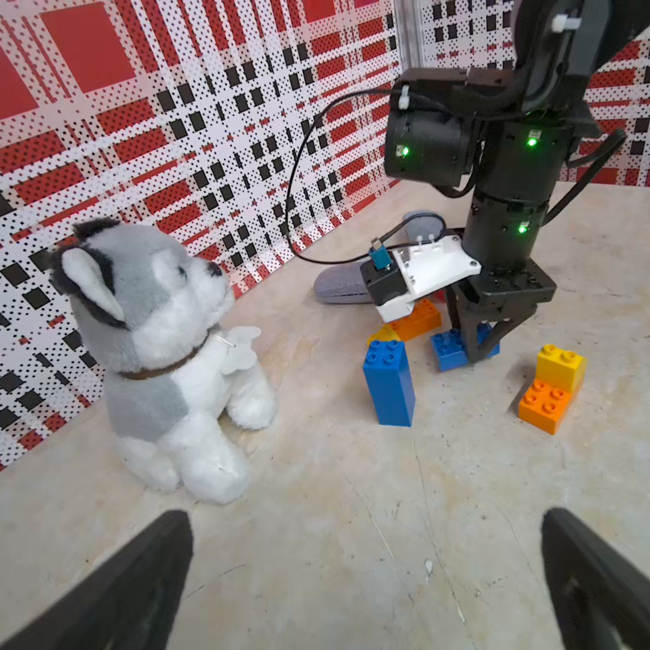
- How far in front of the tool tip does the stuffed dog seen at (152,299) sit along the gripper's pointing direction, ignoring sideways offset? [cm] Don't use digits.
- eighteen centimetres
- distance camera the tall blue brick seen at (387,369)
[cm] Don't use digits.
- thirty-one centimetres
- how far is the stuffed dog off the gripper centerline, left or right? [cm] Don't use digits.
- left: fifteen centimetres
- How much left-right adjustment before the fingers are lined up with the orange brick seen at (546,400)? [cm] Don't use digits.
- right: sixteen centimetres
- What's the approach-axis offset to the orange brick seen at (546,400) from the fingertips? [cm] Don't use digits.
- nineteen centimetres
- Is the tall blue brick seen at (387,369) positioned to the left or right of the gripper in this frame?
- right
